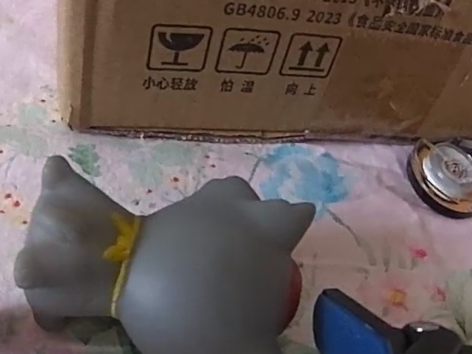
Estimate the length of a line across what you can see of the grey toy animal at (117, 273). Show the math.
Real span ~ 6.9 cm
Opposite edges: (17, 257), (297, 302)
Span in the image = sqrt((297 - 17)**2 + (302 - 257)**2) = 284 px
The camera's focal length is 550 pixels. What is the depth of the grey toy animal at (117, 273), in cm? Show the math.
Depth = focal length * real span / span in the image = 550 * 6.9 / 284 = 13.4 cm
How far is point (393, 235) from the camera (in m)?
0.195
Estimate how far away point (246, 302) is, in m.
0.122
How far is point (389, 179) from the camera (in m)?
0.213
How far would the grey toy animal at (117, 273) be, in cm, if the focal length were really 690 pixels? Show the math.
Depth = focal length * real span / span in the image = 690 * 6.9 / 284 = 16.8 cm
